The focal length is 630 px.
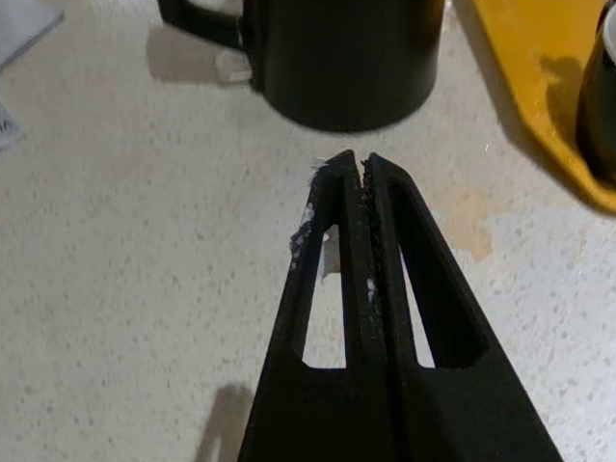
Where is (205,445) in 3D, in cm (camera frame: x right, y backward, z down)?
(-5.3, -32.5, 11.0)

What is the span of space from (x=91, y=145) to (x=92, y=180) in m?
0.03

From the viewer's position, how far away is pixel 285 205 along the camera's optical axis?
39.9cm

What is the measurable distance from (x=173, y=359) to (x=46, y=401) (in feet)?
0.23

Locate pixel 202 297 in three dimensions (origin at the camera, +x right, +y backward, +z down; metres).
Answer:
(-0.062, -0.367, 0.038)

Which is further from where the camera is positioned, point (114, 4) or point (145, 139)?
point (114, 4)

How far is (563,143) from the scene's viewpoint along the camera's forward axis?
1.278ft

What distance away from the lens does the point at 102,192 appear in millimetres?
406

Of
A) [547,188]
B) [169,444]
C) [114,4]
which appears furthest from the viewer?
[114,4]

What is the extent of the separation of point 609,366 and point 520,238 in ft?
0.29

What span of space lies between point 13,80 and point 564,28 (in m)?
0.42

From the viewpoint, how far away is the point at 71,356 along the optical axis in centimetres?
34.9

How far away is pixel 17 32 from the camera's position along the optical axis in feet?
1.58

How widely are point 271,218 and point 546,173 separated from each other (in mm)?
182

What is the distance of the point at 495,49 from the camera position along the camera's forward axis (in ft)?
1.41

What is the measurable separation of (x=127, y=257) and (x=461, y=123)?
0.24m

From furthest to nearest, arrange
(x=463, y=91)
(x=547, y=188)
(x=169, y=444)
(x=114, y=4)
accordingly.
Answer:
(x=114, y=4)
(x=463, y=91)
(x=547, y=188)
(x=169, y=444)

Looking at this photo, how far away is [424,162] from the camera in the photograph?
415 mm

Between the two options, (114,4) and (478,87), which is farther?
(114,4)

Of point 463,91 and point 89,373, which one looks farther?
point 463,91

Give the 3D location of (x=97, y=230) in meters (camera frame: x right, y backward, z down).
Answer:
(-0.133, -0.391, -0.001)

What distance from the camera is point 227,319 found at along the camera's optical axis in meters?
0.36

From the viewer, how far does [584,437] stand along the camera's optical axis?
0.32 metres
